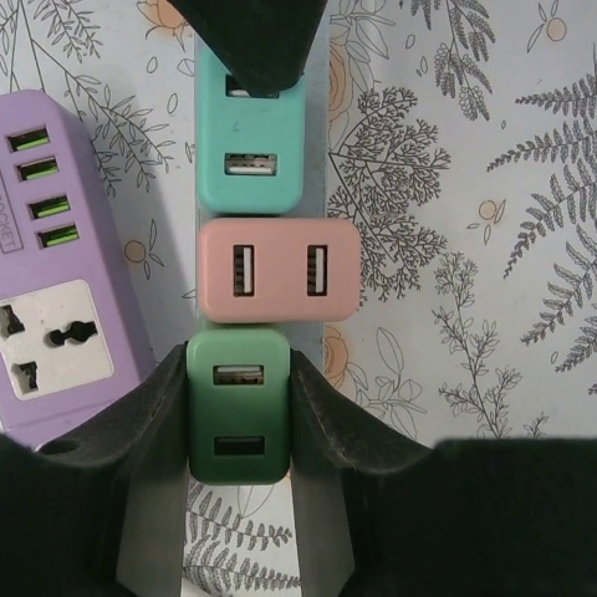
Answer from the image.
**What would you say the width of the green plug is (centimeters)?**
2.0

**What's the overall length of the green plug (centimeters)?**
3.9

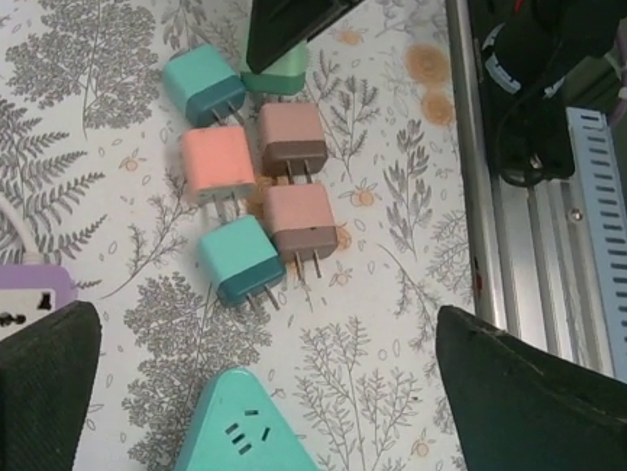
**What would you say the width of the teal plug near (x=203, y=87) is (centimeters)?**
4.5

